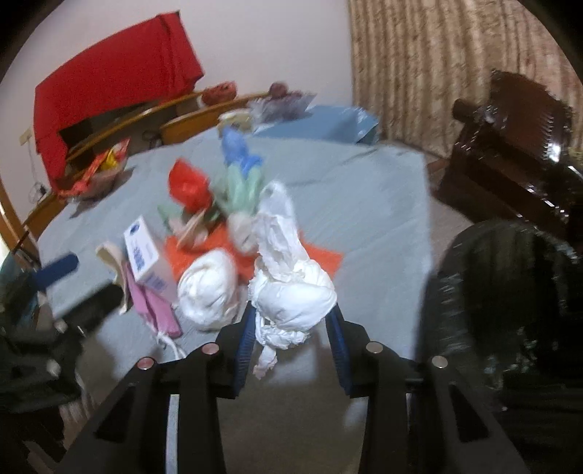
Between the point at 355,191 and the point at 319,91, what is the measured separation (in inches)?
86.82

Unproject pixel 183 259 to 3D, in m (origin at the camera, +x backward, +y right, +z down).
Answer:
(-0.201, -0.105, 0.010)

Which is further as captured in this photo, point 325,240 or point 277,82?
point 277,82

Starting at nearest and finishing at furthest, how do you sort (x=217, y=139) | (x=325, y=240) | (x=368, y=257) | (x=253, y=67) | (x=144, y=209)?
(x=368, y=257), (x=325, y=240), (x=144, y=209), (x=217, y=139), (x=253, y=67)

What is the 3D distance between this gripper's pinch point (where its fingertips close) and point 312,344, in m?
0.042

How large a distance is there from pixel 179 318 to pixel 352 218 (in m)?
0.215

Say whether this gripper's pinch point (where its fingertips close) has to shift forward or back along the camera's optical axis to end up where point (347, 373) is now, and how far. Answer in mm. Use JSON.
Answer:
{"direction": "back", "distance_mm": 61}

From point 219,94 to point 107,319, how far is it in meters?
1.500

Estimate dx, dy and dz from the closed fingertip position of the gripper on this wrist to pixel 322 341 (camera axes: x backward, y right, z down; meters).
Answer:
(-0.022, 0.021, 0.031)

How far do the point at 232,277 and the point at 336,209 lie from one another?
0.537ft

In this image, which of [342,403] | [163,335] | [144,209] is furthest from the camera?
[144,209]

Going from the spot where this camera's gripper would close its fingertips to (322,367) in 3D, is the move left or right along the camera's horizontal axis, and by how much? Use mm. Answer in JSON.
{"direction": "right", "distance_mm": 20}

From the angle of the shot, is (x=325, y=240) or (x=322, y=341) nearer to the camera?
(x=322, y=341)

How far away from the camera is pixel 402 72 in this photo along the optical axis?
142.5 centimetres

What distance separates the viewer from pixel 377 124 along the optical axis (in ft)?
2.839

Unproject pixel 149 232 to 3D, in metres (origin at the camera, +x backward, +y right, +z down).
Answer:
(-0.197, -0.147, -0.016)

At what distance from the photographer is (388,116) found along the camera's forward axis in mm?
1865

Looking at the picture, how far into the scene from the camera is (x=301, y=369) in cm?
13.8

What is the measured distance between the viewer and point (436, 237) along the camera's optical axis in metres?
0.903

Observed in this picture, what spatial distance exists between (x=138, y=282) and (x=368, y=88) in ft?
8.630

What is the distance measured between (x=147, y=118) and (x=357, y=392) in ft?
6.079

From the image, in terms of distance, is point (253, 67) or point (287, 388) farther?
point (253, 67)

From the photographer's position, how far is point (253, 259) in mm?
194

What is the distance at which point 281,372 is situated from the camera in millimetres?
139

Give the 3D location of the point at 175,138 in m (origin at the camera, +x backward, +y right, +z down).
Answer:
(-1.127, -0.714, -0.677)

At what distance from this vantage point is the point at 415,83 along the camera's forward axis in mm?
1405

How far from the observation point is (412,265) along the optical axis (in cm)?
17.3
